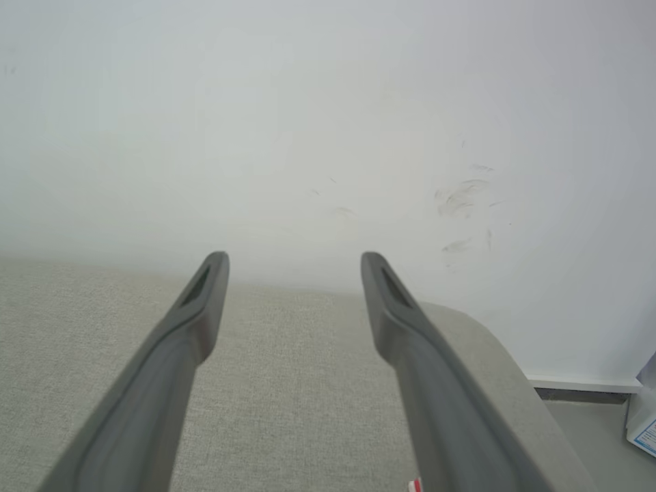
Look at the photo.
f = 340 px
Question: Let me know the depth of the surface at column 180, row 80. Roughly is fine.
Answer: Around 47 cm

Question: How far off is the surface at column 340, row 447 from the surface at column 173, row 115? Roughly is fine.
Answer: Around 50 cm

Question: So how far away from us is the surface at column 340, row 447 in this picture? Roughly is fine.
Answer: Around 27 cm

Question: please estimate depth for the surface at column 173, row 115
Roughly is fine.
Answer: Around 49 cm

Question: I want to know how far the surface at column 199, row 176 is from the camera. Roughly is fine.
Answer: Around 54 cm

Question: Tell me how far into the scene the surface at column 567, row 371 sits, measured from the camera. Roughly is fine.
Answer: Around 77 cm

